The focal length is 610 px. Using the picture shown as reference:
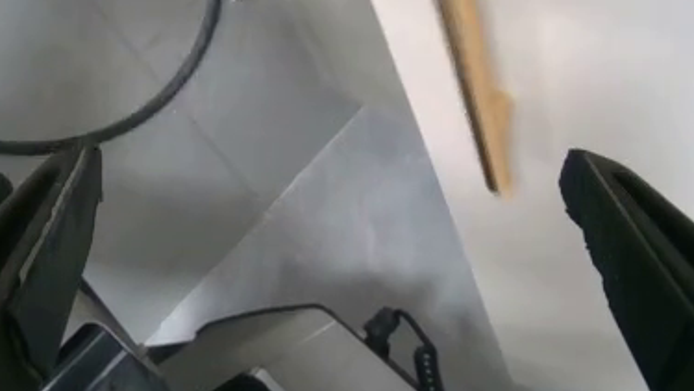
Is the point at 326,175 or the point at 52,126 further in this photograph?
the point at 326,175

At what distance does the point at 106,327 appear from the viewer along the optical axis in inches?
17.23

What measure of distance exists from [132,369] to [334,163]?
26.03 inches

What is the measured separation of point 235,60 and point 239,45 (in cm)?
2.2

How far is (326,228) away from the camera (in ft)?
3.279

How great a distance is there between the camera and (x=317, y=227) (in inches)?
39.63

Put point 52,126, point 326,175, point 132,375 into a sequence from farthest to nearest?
1. point 326,175
2. point 52,126
3. point 132,375

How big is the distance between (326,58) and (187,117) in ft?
0.789

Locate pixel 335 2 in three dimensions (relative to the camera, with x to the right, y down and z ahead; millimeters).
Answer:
(-15, -244, 759)

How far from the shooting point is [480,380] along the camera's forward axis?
31.78 inches

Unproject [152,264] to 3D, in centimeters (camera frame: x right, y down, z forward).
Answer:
(-30.5, 10.7, 93.0)

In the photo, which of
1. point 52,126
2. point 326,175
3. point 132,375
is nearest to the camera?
point 132,375

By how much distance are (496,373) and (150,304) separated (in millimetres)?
537

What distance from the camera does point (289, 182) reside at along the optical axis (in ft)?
3.465

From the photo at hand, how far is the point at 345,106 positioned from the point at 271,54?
20.3 centimetres

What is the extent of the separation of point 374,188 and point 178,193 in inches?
12.47

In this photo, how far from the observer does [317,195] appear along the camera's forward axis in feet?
3.387

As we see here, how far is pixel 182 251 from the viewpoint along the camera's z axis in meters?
0.962

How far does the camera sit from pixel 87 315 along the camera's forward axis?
448mm

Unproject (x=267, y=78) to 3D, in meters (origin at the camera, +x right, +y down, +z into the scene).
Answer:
(-0.123, -0.179, 0.913)

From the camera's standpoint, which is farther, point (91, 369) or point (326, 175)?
point (326, 175)

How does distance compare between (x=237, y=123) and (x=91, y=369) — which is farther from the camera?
(x=237, y=123)

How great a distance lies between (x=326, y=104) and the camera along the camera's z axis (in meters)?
1.025
